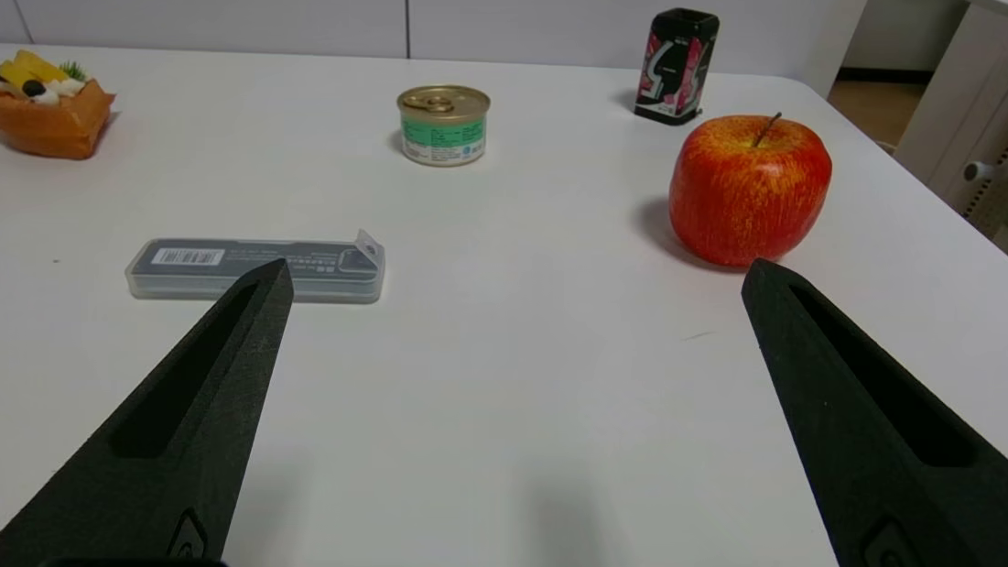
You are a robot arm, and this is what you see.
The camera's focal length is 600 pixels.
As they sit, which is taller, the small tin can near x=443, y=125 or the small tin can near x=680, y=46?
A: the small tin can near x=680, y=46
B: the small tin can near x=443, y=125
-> A
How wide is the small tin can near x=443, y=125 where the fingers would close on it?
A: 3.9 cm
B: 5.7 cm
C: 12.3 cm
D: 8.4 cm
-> B
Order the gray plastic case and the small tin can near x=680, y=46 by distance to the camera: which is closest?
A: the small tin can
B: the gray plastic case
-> B
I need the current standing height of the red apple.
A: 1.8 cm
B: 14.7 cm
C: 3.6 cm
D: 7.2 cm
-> D
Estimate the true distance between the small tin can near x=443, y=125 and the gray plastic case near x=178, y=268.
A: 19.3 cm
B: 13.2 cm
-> A
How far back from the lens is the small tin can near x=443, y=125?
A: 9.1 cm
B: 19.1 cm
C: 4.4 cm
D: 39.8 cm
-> D
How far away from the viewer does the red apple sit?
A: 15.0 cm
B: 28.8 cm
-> B
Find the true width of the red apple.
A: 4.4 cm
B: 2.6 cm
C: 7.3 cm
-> C
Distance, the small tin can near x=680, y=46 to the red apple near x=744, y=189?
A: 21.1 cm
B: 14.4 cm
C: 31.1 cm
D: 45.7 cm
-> A
